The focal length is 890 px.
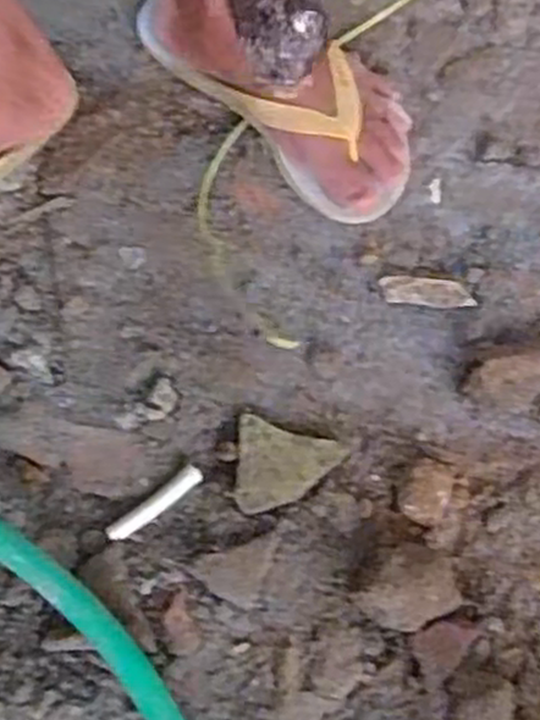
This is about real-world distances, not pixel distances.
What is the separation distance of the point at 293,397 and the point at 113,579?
0.533 ft

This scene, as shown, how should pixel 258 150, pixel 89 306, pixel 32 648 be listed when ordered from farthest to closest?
1. pixel 258 150
2. pixel 89 306
3. pixel 32 648

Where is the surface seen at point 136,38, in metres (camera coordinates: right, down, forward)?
(-0.104, -0.249, 0.691)

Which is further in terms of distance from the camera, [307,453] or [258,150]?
[258,150]

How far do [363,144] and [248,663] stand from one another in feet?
1.152

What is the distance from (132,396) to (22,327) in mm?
86

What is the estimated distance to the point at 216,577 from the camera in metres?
0.517

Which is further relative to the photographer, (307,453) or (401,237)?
(401,237)

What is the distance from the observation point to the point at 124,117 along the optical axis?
25.43 inches

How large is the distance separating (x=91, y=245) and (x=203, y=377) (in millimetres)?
120

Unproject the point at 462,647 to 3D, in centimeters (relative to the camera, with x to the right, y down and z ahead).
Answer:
(11.3, 17.0, 52.4)

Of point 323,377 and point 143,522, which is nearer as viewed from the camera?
point 143,522

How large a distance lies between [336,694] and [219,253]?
0.293 meters

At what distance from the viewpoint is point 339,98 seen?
61.0cm

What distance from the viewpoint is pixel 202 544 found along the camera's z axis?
527 mm

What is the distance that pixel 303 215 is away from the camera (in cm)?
63.1

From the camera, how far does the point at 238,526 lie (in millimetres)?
529

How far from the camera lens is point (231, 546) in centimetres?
52.5

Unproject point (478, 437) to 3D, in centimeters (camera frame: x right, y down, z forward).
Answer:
(13.6, 5.1, 58.4)

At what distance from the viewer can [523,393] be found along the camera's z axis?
0.570 m

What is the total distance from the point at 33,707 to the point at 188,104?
42.6 centimetres

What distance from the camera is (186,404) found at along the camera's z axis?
559 millimetres

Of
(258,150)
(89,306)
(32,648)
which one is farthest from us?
(258,150)
